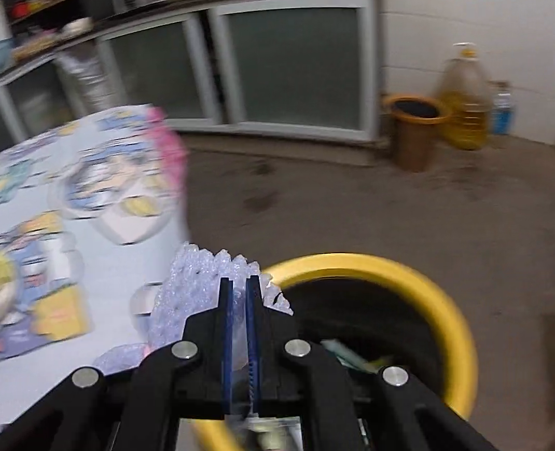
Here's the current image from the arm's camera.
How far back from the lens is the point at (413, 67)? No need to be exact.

1.42 m

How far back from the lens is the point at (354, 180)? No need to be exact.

1.27 m

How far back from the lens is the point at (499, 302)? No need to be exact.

0.79 m

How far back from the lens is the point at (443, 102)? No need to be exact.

1.37 m

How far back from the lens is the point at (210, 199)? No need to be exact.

1.26 m

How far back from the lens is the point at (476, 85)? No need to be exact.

1.19 m

